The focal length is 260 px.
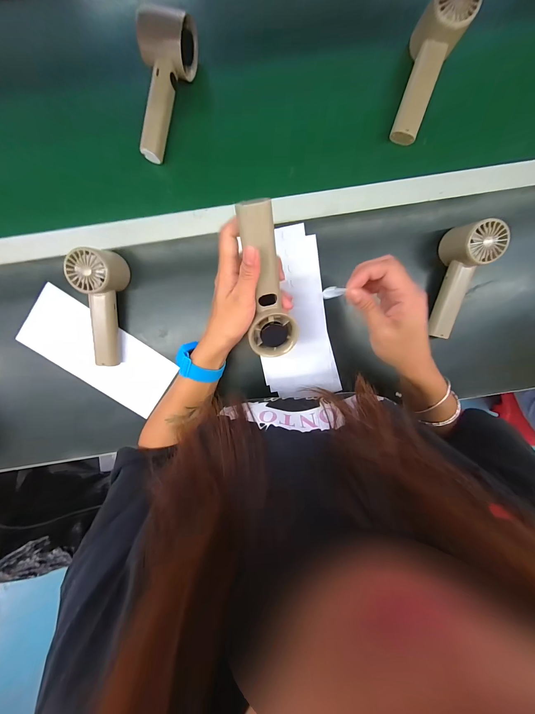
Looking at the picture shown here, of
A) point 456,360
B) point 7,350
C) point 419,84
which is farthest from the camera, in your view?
point 456,360

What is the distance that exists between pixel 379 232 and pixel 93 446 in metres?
0.560

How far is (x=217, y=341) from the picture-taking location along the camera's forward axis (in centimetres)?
29.5

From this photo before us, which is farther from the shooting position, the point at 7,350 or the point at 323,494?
the point at 7,350

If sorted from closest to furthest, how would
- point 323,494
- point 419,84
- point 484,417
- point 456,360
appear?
point 323,494
point 484,417
point 419,84
point 456,360

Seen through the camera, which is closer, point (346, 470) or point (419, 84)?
point (346, 470)

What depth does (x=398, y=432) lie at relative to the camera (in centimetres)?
22.7

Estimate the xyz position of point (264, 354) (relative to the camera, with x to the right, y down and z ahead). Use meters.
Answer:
(-0.004, -0.003, 0.302)

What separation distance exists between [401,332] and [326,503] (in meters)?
0.170

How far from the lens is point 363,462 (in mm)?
211

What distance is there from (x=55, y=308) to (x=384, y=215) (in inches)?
19.75

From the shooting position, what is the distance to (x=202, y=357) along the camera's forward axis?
0.308 metres

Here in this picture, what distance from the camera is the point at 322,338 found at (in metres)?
0.406

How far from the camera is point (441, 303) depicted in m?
0.386

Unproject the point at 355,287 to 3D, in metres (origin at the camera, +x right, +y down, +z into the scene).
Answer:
(0.089, -0.070, 0.267)

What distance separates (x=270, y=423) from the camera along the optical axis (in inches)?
10.13

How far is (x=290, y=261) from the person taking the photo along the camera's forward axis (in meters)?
0.386

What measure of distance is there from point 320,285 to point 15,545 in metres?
0.888

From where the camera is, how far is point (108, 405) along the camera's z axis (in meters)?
0.416

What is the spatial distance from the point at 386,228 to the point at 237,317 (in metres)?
0.270

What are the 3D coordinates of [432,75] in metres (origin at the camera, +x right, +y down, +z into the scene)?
(0.210, -0.358, 0.336)

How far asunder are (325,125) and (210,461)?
52.3 centimetres

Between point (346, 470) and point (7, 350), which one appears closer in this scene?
point (346, 470)
